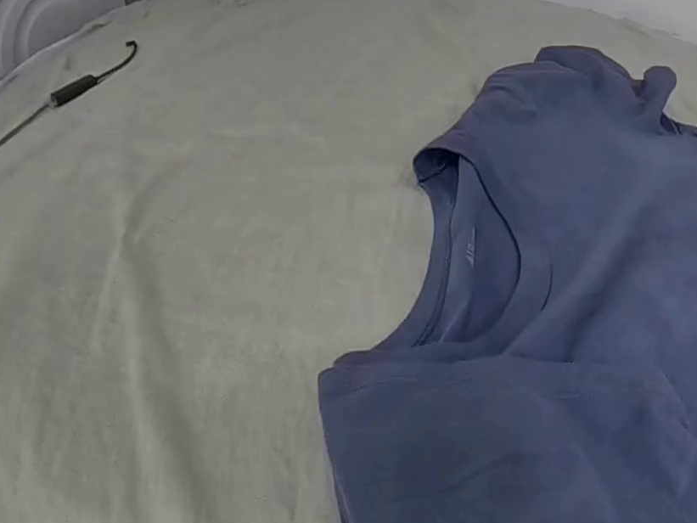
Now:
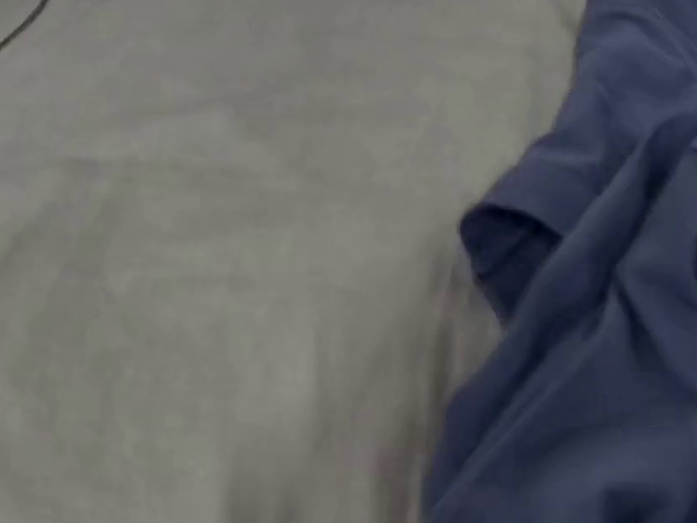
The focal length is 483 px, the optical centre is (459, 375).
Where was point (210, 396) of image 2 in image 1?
[299, 212]
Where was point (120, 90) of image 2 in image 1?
[229, 109]
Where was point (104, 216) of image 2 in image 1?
[235, 157]
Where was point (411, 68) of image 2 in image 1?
[392, 113]
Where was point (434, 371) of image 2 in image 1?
[397, 206]
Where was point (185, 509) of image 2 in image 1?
[284, 245]
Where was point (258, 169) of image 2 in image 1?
[319, 146]
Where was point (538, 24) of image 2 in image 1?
[459, 96]
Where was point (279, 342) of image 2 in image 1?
[332, 197]
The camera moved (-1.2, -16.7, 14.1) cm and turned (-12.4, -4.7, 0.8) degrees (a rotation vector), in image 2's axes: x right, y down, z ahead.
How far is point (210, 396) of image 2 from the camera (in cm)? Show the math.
Same point in image 1: (299, 212)
Lens distortion: too large to triangulate
Depth by eye ≈ 12.2 cm
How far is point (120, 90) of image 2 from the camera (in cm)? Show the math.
Same point in image 1: (229, 109)
Lens distortion: too large to triangulate
Depth by eye ≈ 17.7 cm
